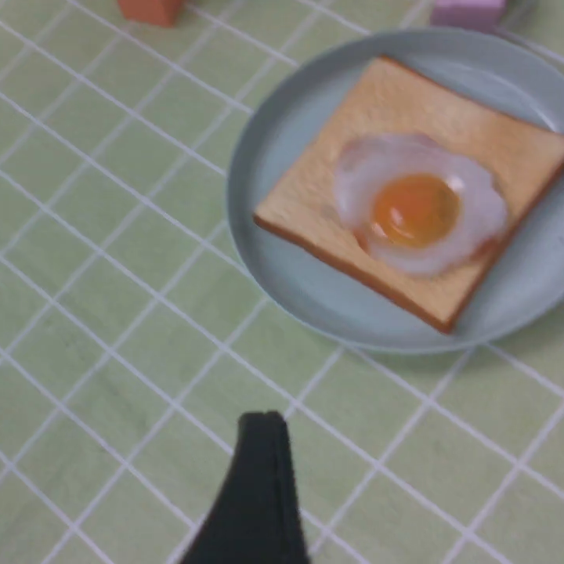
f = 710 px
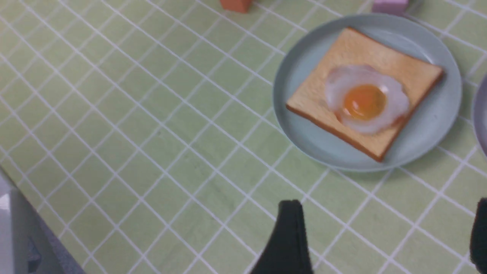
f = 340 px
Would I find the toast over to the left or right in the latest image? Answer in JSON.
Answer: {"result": "right"}
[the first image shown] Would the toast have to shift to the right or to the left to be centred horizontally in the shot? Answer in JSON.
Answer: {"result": "left"}
